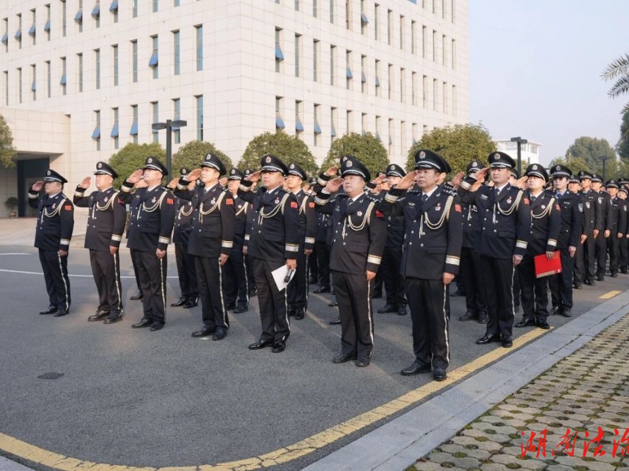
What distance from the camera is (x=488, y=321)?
803 cm

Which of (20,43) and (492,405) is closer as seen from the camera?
(492,405)

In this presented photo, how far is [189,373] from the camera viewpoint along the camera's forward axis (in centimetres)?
621

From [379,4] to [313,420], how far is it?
156 ft

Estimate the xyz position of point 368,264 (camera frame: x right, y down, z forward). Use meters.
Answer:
(0.54, 0.30, 6.53)

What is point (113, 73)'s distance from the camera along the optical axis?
43.8 metres

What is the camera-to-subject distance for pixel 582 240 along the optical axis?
11.8 metres

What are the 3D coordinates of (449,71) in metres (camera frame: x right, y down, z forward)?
(12.04, -14.61, 57.51)

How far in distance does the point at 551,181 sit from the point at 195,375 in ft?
23.6

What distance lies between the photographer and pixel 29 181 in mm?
50278

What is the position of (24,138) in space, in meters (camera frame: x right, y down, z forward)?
(-19.86, -6.65, 44.51)

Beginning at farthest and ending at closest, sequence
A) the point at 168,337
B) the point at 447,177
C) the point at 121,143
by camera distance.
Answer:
1. the point at 121,143
2. the point at 447,177
3. the point at 168,337

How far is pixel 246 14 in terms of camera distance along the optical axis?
3710 cm

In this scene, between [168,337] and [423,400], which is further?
[168,337]

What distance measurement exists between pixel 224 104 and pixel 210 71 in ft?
7.46

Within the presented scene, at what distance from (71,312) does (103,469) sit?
6.23 m

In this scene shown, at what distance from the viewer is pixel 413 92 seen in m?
52.9

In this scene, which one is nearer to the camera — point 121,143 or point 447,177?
point 447,177

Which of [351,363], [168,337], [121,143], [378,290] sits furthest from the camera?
[121,143]

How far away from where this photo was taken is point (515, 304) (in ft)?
33.2

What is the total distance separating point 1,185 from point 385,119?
1186 inches

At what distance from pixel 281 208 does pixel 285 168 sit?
602 mm

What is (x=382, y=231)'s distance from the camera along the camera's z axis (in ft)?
21.7
